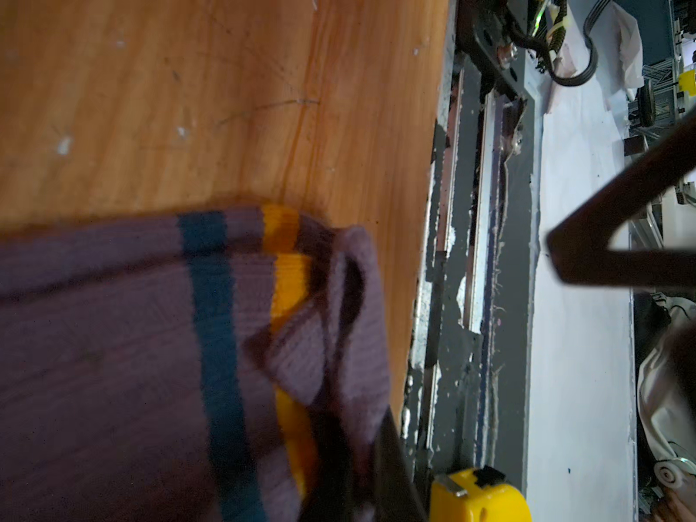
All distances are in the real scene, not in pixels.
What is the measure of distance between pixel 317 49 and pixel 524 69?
179mm

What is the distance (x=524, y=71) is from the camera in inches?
7.85

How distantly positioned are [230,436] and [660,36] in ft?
2.55

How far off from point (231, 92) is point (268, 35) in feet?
0.07

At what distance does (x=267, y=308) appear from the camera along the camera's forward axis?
7.5cm

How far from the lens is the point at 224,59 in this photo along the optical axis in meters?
0.08

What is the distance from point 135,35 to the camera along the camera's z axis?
6.9cm

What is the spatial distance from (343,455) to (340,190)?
7.4 cm

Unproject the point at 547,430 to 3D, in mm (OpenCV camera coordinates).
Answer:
(148, 117, 214)

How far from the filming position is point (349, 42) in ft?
0.35

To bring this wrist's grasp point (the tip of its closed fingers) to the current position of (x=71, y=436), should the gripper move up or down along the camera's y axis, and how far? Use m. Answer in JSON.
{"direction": "up", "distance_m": 0.017}

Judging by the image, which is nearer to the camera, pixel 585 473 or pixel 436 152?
pixel 436 152

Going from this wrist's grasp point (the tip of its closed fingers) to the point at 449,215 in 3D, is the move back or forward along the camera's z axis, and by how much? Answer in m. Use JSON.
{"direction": "forward", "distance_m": 0.055}

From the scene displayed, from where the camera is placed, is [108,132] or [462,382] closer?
[108,132]

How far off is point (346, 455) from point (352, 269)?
43 millimetres

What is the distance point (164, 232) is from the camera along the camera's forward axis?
0.07 metres

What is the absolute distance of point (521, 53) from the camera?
0.20 m

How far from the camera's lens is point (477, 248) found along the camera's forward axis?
0.17m

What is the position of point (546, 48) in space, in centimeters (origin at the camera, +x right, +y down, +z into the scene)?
(15.0, -15.0, 21.0)

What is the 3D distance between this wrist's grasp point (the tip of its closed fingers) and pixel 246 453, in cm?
3.5

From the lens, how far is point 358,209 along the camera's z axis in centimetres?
10.9

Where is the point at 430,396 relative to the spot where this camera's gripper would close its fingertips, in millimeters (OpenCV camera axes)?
(36, 11, 42)

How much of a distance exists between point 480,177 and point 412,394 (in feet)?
0.39

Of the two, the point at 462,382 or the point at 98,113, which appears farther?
the point at 462,382

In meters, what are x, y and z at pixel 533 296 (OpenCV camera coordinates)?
(0.133, 0.023, 0.205)

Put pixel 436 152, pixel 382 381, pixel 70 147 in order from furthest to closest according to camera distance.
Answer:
pixel 436 152
pixel 382 381
pixel 70 147

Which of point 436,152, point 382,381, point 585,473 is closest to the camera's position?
point 382,381
